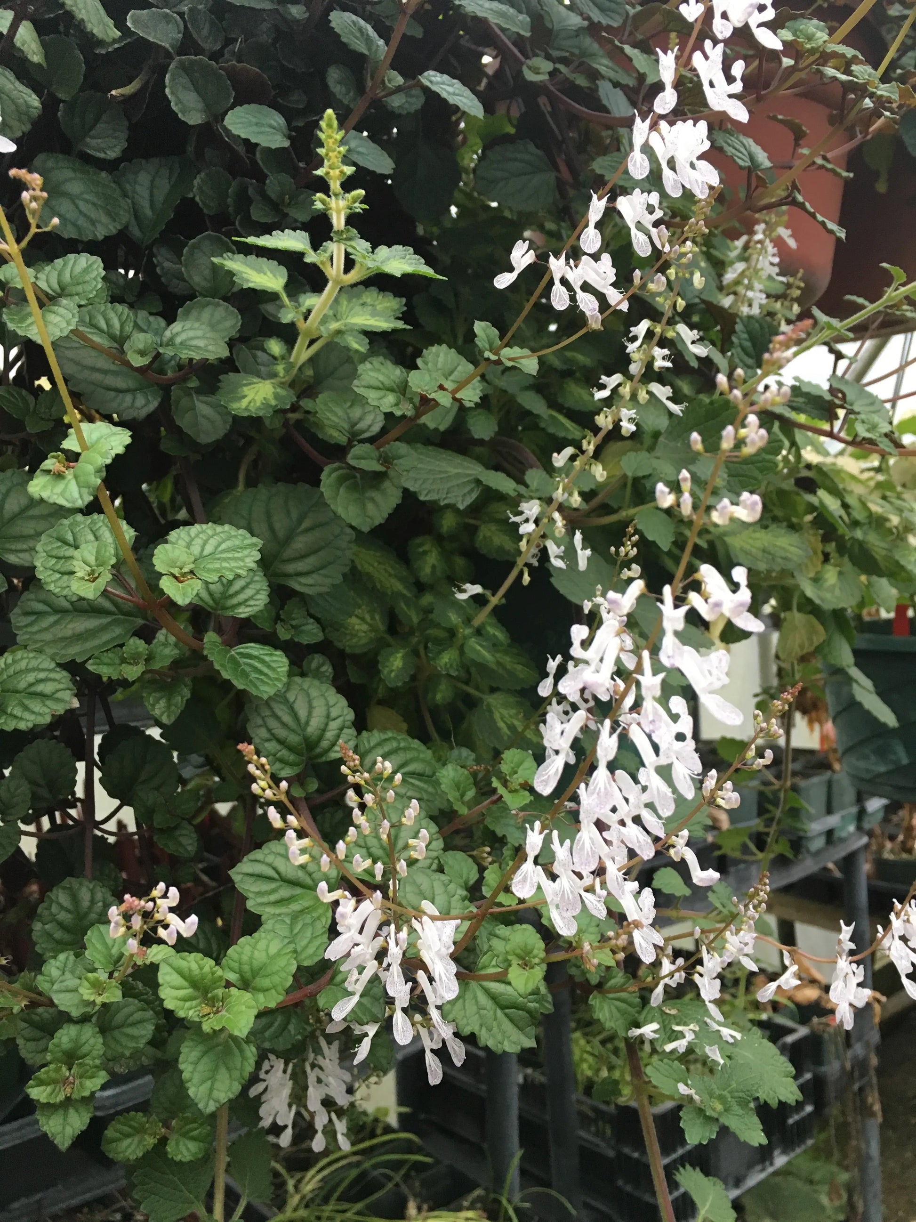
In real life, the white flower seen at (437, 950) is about three centimetres long.
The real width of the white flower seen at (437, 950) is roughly one centimetre.
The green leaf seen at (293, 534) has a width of four centimetres.
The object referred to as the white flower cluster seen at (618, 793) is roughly thirteen centimetres long.
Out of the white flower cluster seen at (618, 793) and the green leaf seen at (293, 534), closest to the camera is the white flower cluster.
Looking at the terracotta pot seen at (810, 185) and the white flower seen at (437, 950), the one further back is the terracotta pot.
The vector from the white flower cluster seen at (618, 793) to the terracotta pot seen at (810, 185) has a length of fifty-two centimetres.
